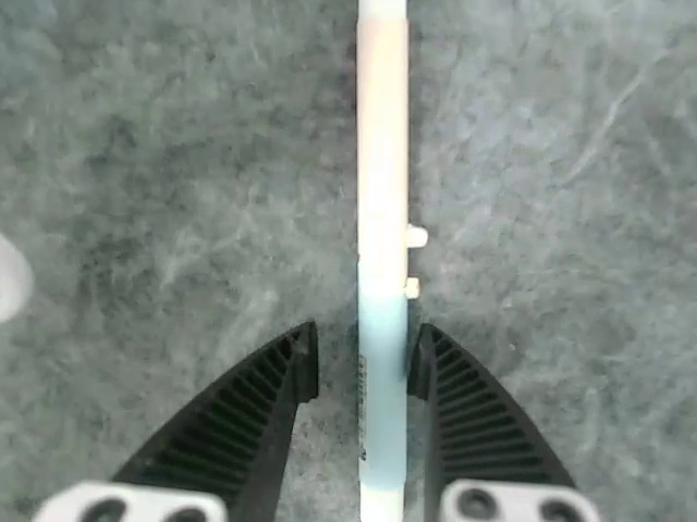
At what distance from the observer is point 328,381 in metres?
0.127

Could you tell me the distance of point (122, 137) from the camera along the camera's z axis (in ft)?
0.401

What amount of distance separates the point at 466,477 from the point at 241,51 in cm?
10.7

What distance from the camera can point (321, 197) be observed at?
0.123 meters

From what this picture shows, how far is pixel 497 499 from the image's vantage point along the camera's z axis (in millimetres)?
72

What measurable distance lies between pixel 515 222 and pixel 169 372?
0.096 meters

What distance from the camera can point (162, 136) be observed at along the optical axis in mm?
122

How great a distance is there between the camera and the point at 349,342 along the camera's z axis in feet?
0.415

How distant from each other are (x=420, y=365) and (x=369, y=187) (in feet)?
0.142

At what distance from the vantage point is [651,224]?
0.124 m

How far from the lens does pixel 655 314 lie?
12.6 cm

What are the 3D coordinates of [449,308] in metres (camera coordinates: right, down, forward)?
(0.023, 0.012, 0.126)

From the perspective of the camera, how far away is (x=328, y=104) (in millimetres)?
122

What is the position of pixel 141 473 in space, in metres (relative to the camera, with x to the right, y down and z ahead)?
(-0.034, 0.034, 0.079)

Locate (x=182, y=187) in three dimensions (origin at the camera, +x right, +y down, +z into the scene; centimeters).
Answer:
(-4.4, -1.9, 12.3)

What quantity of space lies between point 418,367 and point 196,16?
0.329ft

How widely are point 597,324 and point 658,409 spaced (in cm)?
2.8
